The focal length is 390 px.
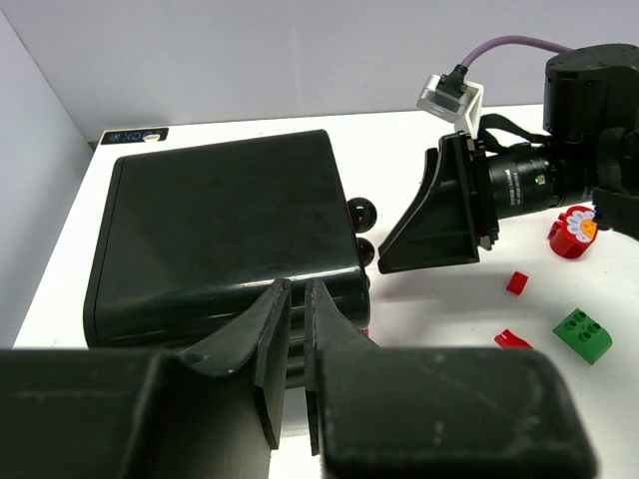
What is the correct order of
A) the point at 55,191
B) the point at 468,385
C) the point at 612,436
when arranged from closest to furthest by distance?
the point at 468,385 → the point at 612,436 → the point at 55,191

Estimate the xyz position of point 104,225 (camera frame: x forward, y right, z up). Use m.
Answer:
(0.294, -0.157, 0.014)

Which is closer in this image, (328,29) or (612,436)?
(612,436)

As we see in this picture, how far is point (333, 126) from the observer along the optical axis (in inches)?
25.34

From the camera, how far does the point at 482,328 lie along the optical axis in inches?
16.85

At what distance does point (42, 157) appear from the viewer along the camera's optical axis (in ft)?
1.842

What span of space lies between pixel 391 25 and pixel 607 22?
311 mm

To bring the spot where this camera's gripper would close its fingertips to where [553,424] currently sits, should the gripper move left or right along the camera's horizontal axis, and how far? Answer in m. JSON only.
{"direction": "right", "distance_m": 0.024}

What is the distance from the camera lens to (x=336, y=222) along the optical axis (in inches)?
11.31

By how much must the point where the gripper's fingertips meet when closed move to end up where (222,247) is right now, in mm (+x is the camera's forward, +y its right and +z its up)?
(128, -58, 13)

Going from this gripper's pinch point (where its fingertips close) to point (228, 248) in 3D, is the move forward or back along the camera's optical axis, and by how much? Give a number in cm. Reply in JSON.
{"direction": "forward", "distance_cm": 12.8}

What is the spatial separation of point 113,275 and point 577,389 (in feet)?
1.428

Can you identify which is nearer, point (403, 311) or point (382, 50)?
point (403, 311)

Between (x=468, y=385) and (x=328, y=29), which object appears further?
(x=328, y=29)

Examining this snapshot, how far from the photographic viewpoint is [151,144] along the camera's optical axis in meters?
0.637

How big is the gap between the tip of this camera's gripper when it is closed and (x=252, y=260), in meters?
0.126

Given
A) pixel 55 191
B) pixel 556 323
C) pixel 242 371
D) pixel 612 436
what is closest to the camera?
pixel 242 371

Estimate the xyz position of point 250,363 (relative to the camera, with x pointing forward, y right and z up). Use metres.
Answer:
(0.070, -0.011, -0.021)

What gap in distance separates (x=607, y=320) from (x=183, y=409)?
1.696 feet

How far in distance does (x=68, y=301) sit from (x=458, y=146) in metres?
0.464

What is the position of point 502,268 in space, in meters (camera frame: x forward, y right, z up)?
(0.471, 0.231, -0.031)

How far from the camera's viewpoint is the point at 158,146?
0.633 meters

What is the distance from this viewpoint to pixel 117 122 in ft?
2.140

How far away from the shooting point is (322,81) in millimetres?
611

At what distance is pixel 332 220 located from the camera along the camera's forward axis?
289 millimetres

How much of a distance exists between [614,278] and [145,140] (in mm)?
691

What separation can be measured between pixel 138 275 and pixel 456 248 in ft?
0.791
